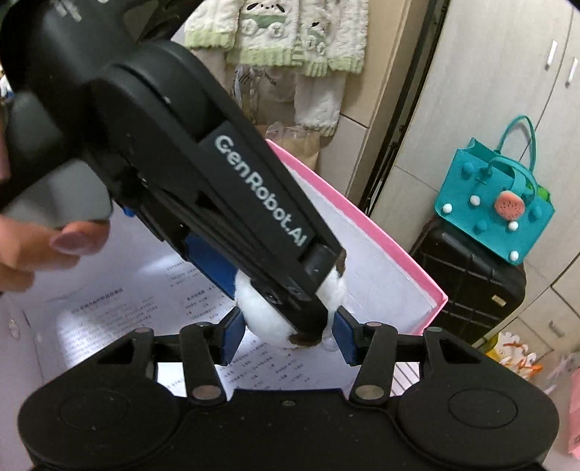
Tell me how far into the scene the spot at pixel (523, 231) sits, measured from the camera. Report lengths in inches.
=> 19.7 inches.
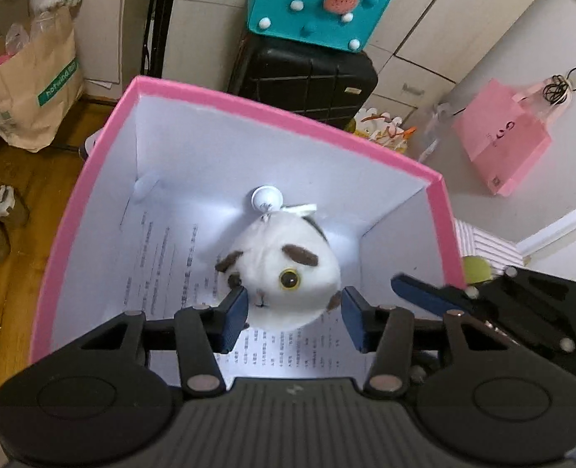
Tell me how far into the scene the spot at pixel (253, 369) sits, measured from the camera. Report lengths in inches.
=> 7.9 inches.
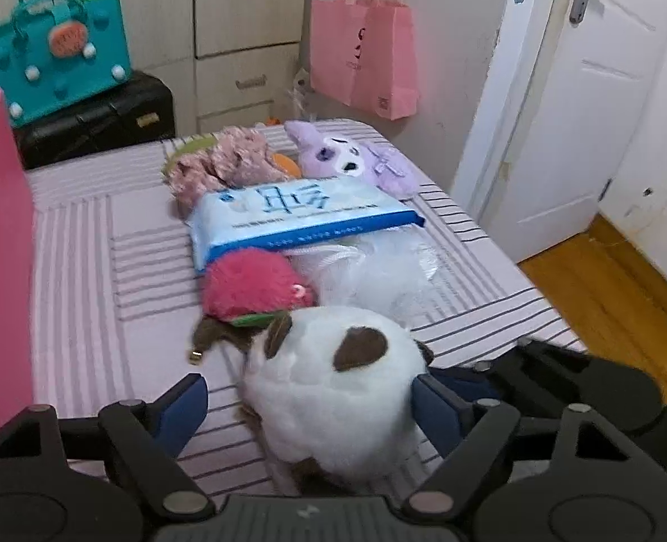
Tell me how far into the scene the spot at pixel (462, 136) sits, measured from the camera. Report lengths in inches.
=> 32.5 inches.
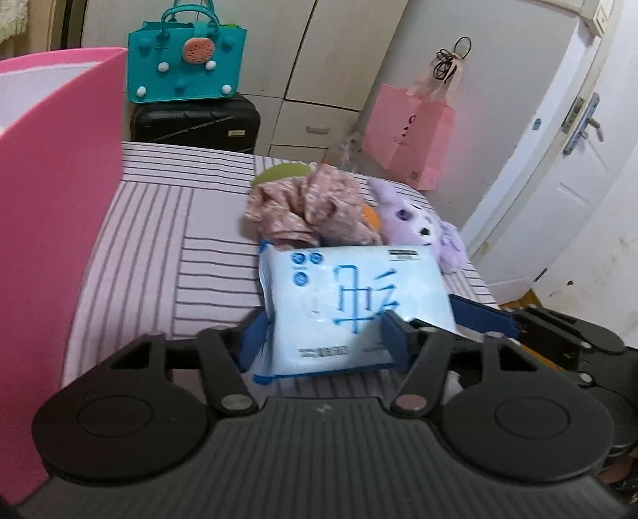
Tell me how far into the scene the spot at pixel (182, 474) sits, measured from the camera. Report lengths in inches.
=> 1.4 inches.
